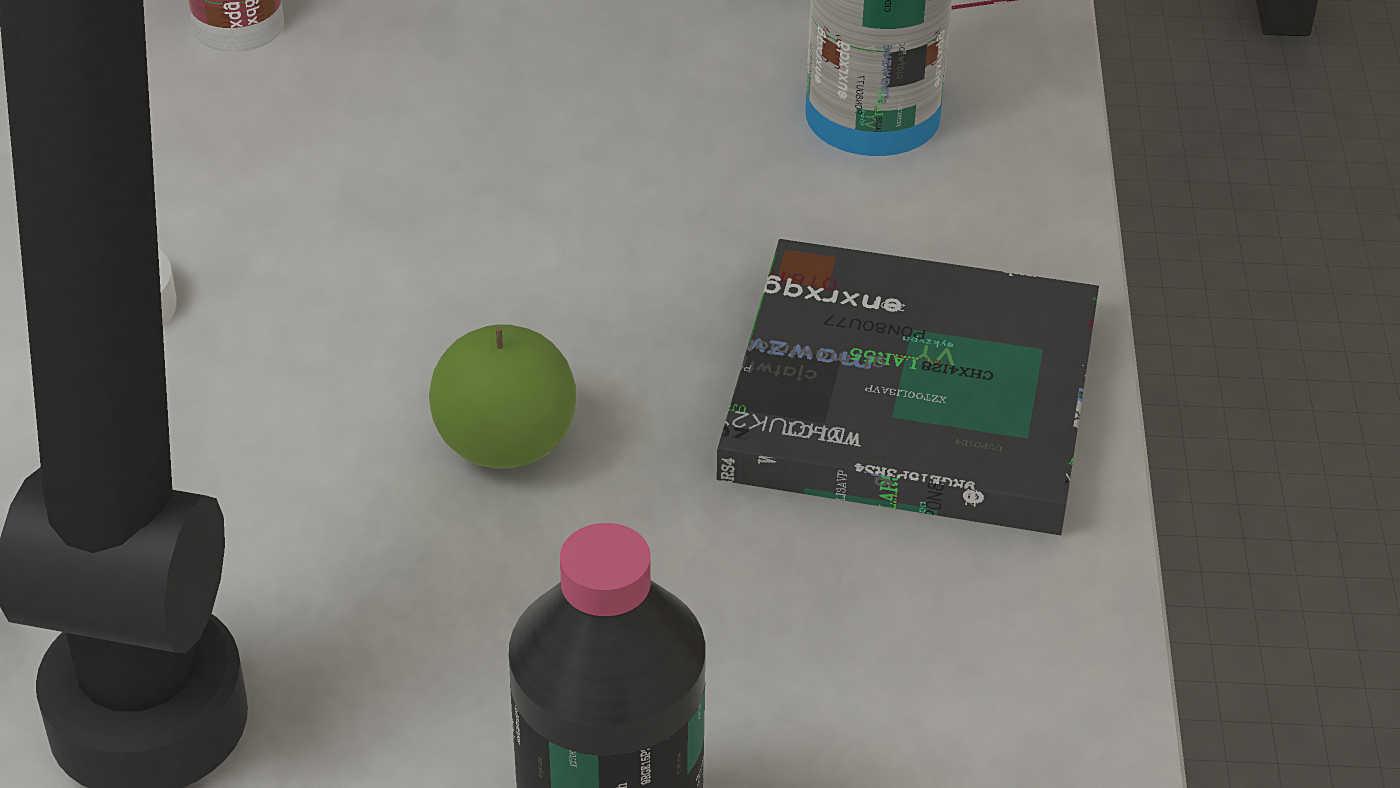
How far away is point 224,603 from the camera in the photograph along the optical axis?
102.1 cm

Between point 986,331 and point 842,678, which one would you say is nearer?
point 842,678

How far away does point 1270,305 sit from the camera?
2.307 metres

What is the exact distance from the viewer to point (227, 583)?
3.375 feet

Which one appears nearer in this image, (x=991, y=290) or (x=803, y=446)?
(x=803, y=446)

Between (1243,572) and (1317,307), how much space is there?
1.139 ft

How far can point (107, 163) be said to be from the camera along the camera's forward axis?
0.808m

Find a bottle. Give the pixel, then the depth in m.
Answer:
(607, 674), 0.838 m

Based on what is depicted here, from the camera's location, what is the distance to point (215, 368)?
3.676 feet

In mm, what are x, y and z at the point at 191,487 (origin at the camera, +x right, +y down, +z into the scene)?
(-215, 40, 1068)

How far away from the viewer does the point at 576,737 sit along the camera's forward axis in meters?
0.847

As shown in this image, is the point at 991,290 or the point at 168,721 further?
the point at 991,290

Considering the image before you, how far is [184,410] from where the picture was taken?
1.101 metres

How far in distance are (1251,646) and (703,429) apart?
1.033 metres

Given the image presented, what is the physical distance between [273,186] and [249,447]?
0.177 meters

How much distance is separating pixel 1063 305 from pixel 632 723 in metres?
0.371

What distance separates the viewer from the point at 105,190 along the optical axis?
81.2 centimetres

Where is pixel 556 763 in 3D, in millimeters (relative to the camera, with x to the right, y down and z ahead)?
(-49, 126, 862)
